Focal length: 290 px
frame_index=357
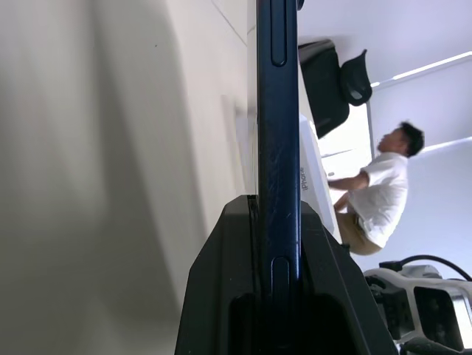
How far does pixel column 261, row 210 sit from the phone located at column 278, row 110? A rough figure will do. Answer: roughly 22 millimetres
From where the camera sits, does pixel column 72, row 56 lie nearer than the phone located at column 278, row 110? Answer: no
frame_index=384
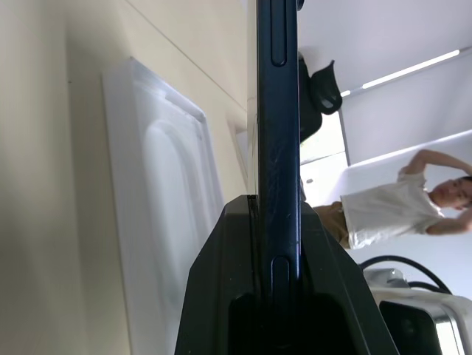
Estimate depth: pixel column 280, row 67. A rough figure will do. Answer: roughly 66 millimetres
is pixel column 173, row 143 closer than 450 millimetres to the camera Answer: yes
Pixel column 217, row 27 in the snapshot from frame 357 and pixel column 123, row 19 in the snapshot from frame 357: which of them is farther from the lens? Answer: pixel column 217, row 27 in the snapshot from frame 357
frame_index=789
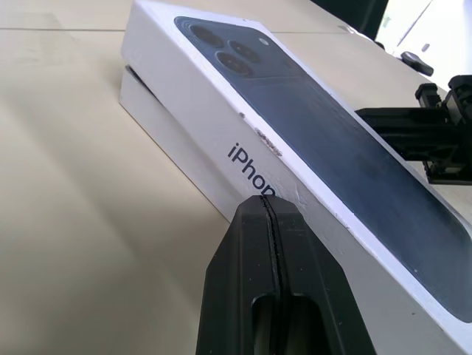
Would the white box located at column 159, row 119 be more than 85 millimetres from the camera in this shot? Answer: yes
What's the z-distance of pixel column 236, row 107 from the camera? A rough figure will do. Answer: roughly 100 millimetres
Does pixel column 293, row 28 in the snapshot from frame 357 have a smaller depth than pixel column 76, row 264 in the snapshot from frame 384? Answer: yes
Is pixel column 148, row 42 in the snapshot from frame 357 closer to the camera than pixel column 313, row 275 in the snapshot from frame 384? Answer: no
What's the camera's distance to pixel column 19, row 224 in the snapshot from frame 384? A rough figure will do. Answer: roughly 105 millimetres
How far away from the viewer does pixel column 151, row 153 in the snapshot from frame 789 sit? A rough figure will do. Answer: roughly 143 millimetres
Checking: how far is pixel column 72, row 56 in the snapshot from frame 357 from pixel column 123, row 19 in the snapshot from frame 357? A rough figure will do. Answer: roughly 49 millimetres
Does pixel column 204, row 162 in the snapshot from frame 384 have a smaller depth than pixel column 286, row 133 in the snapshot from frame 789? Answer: no
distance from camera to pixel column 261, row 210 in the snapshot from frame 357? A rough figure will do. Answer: roughly 62 millimetres
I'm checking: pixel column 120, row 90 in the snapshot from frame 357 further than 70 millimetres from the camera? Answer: yes
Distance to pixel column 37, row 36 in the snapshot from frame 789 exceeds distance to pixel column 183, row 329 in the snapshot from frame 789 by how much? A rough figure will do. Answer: roughly 77 millimetres
